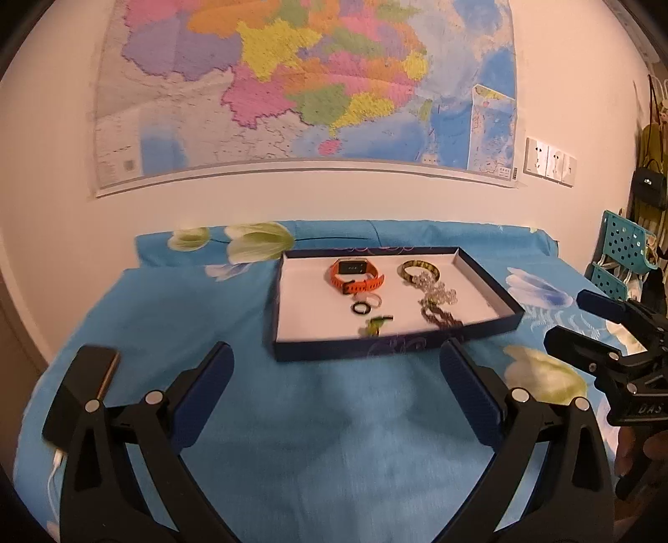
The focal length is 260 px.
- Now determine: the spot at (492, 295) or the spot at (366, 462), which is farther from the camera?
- the spot at (492, 295)
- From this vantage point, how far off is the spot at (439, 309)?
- 30.8 centimetres
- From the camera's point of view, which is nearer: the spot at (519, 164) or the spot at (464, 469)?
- the spot at (464, 469)
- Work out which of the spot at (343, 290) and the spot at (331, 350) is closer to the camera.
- the spot at (331, 350)
